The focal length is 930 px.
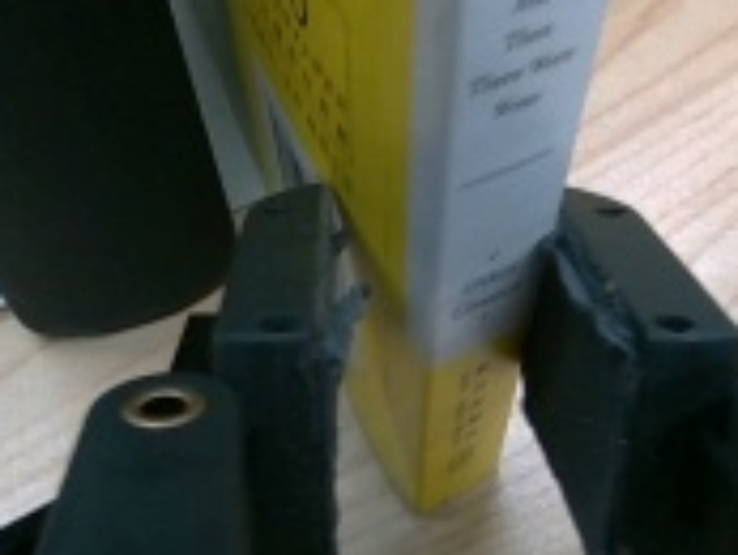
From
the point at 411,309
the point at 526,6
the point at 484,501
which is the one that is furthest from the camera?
the point at 484,501

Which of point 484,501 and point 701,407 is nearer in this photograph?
point 701,407

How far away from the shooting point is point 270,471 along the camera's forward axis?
3.17 inches

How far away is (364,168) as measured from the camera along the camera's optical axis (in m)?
0.090

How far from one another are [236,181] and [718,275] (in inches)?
3.33

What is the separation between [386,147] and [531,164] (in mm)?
12

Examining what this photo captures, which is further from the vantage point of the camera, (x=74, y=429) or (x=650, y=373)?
(x=74, y=429)

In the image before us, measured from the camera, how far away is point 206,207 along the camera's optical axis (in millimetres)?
142

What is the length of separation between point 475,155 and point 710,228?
9.3 cm

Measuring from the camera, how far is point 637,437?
0.078 m

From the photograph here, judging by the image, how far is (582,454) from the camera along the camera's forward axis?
0.287 feet

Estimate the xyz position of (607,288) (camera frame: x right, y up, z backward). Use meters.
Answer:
(0.022, -0.001, -0.084)

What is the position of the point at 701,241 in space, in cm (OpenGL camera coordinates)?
(5.5, 0.6, -15.3)

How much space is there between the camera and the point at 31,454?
0.138 m

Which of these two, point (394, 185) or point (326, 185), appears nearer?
point (394, 185)

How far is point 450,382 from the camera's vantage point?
0.319 ft

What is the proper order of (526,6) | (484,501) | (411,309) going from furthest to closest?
(484,501)
(411,309)
(526,6)

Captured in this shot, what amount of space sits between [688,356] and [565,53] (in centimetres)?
2.6

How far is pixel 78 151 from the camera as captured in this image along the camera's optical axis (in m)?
0.123

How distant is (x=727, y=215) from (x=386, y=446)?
0.073 m

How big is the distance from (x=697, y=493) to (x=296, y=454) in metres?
0.035

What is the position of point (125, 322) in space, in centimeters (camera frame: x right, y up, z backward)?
(-3.9, -0.7, -14.9)

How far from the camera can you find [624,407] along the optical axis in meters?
0.077
